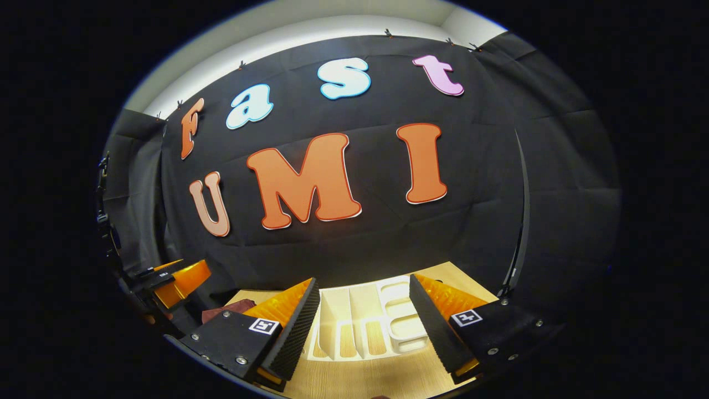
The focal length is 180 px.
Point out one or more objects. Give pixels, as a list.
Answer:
- table [354,382]

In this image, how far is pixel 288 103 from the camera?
0.481 meters

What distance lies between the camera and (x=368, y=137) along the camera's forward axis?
1.713 feet

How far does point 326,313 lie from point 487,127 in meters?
1.009

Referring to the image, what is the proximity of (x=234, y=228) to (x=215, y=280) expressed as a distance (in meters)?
0.414

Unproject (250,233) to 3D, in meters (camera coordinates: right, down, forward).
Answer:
(-0.401, 0.125, 0.590)

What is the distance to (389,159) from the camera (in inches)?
21.36

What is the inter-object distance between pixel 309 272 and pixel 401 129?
690 millimetres

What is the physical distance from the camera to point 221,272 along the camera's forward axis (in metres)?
0.629

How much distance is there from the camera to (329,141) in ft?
1.695

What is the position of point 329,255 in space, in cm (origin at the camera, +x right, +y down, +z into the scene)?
(-9.5, 21.7, 63.4)

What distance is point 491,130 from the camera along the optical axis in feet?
1.737

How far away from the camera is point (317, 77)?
18.27 inches

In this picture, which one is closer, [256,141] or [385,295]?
[385,295]

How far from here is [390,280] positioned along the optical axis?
46.0 centimetres

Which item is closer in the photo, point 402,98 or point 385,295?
point 385,295

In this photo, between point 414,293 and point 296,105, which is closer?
point 414,293

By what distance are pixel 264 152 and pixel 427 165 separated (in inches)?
21.44
